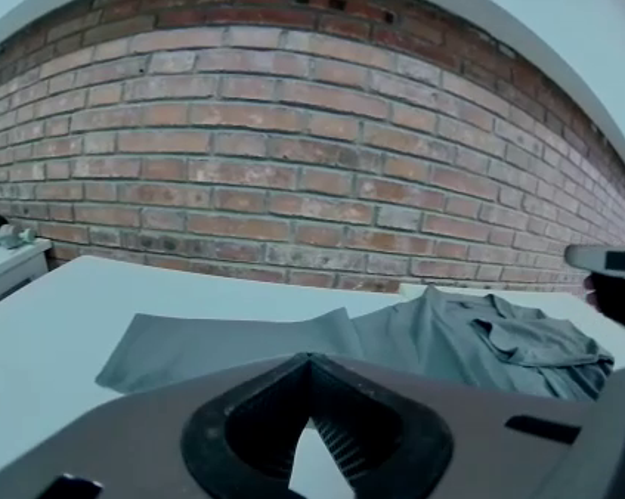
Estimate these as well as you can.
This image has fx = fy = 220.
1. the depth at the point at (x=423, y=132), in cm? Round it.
about 45 cm
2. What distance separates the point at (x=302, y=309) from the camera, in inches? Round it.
about 15 in
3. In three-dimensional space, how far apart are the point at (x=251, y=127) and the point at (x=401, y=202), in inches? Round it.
about 15 in
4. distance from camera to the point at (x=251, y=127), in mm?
about 413 mm
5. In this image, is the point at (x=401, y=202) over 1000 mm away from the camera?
nope
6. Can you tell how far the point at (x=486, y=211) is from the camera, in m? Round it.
about 0.53 m
